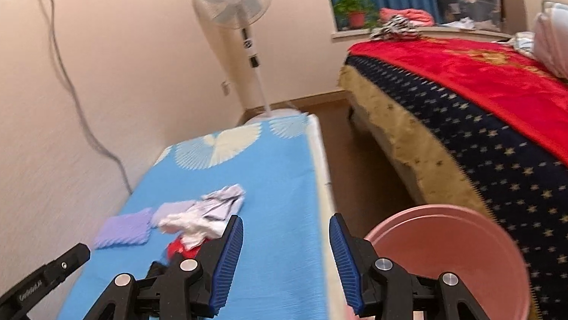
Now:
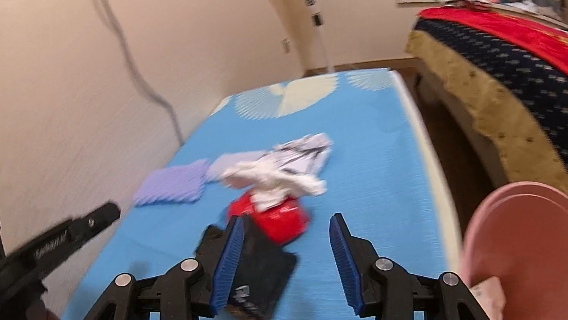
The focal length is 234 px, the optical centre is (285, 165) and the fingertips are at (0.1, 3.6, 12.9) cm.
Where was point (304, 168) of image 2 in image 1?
[224, 214]
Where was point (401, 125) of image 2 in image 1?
[305, 170]
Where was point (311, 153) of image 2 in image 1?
[229, 201]
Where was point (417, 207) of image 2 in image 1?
[305, 240]
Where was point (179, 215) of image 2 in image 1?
[133, 255]
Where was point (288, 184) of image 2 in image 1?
[205, 229]
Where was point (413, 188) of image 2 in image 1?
[305, 225]
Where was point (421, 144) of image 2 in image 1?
[321, 185]
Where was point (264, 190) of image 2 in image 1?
[190, 234]
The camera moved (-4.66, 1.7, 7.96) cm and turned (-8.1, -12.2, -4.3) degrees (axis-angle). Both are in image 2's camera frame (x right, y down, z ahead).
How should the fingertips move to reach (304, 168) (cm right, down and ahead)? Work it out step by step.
In image 1: (224, 214)
Lens distortion: too large to triangulate
Estimated depth ≈ 28.6 cm
Right of the camera = (x - centre x) * depth / focal length = (304 - 285) * 28.6 / 234 = 2.3 cm
Down from the camera = (y - centre y) * depth / focal length = (168 - 165) * 28.6 / 234 = 0.4 cm
Offset = (right, down, depth) - fingertips = (2.3, 0.4, 28.6) - (0.1, 3.6, 12.9) = (2.2, -3.2, 15.7) cm
Between the fingers? no
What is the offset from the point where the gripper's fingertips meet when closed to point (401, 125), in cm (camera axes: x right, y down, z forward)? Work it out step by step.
In image 1: (305, 170)
Lens distortion: too large to triangulate
Estimated depth ≈ 30.5 cm
Right of the camera ≈ 16.7 cm
Down from the camera ≈ -5.8 cm
Offset = (right, down, depth) - fingertips = (16.7, -5.8, 30.5) - (0.1, 3.6, 12.9) = (16.6, -9.4, 17.6) cm
Between the fingers? no
